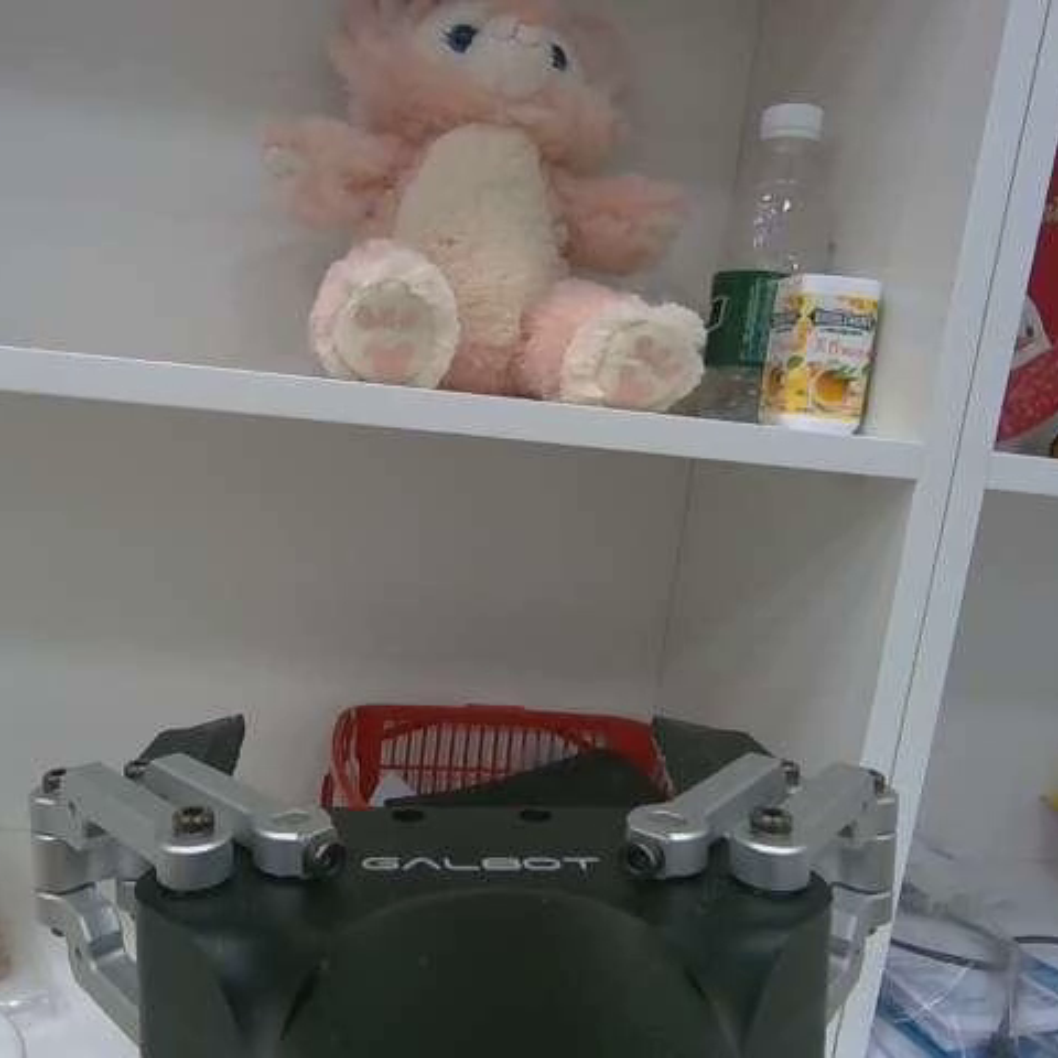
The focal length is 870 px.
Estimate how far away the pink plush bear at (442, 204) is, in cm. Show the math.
Actual size ≈ 22.8 cm
Edges: (289, 204), (679, 204)
Size in the image = 679 - 289 = 390 px
Distance = focal length · actual size / size in the image = 870 · 22.8 / 390 = 50.9 cm
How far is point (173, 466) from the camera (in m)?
0.604
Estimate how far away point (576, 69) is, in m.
0.506
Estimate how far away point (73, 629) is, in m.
0.614
